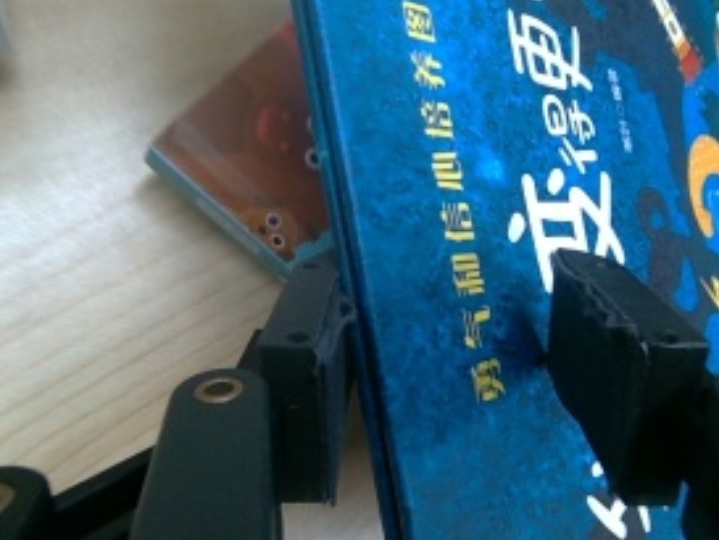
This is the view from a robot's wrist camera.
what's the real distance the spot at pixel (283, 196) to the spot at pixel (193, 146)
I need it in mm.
25
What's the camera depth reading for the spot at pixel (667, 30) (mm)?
191
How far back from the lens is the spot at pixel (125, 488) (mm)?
71
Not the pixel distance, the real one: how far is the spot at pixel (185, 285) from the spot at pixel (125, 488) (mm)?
90
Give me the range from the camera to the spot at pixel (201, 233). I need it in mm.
161
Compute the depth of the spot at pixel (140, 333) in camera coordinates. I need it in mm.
150
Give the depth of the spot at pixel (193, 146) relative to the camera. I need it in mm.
143
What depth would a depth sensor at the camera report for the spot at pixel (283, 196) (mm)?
150
